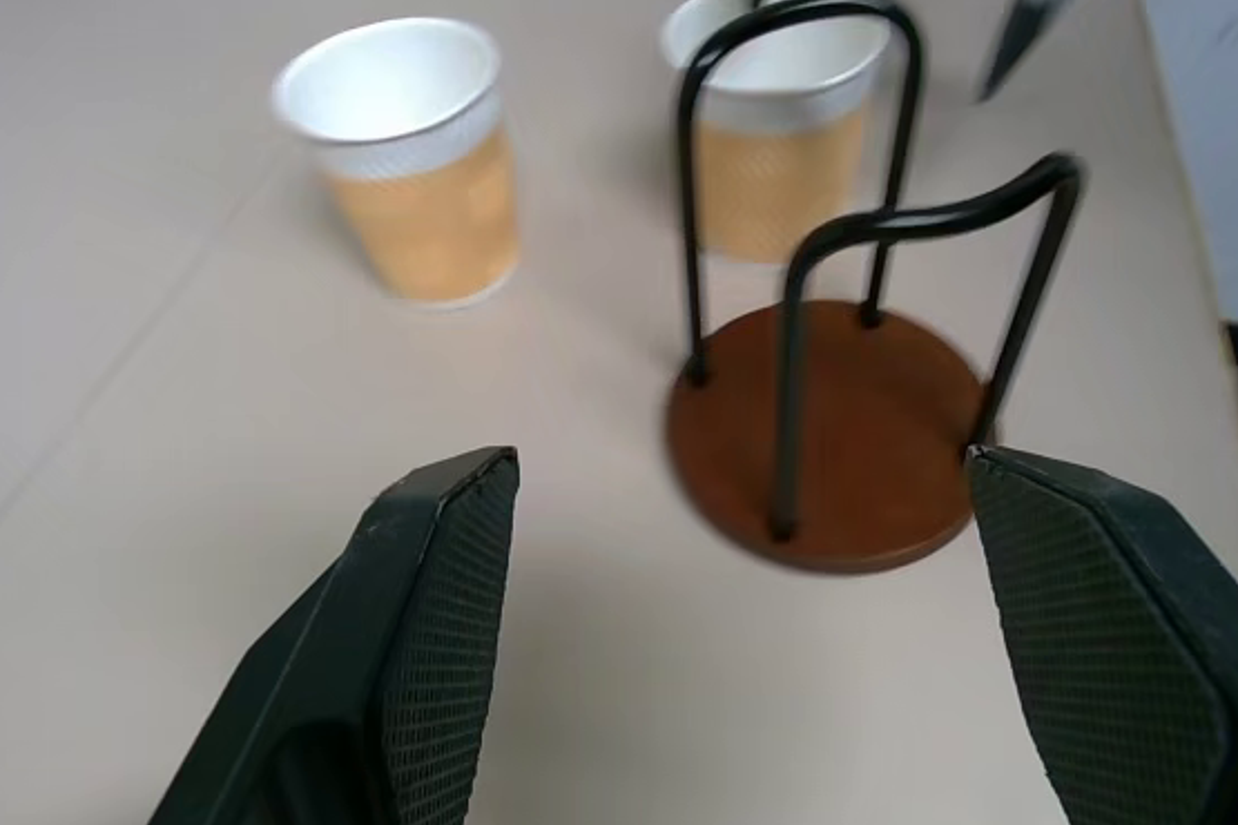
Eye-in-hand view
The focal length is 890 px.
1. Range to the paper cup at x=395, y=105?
32.7 cm
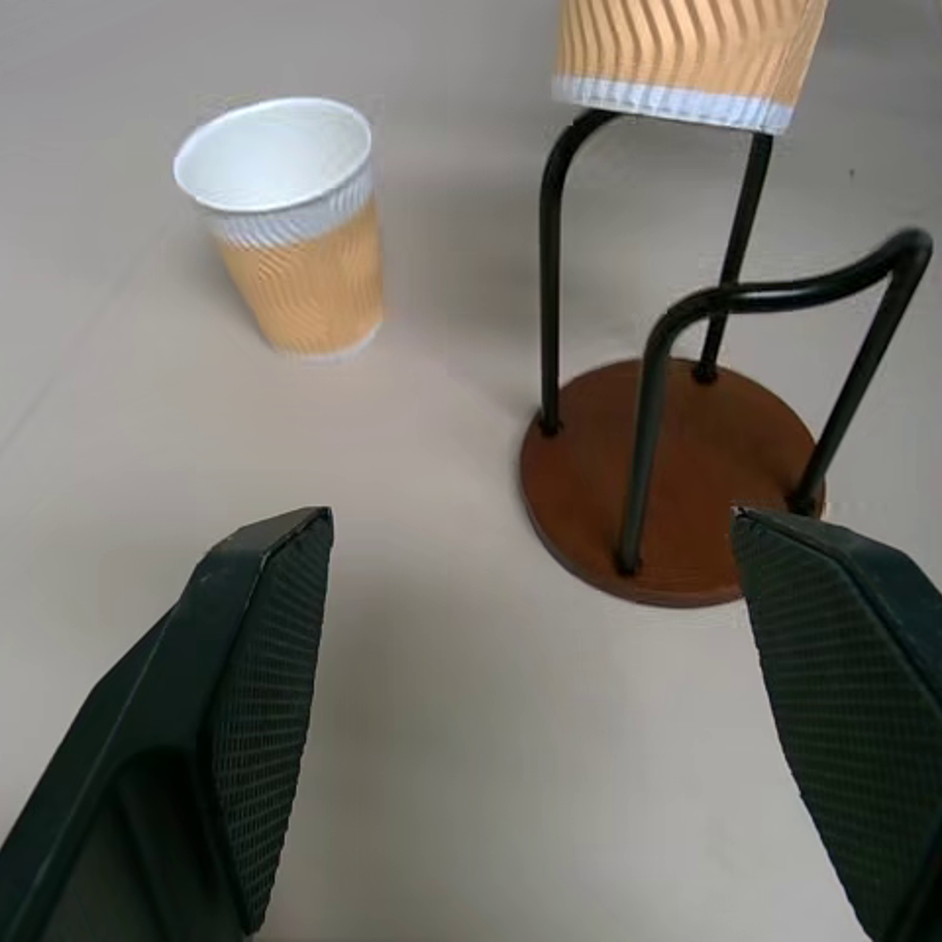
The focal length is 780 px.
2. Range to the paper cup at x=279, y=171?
31.8 cm
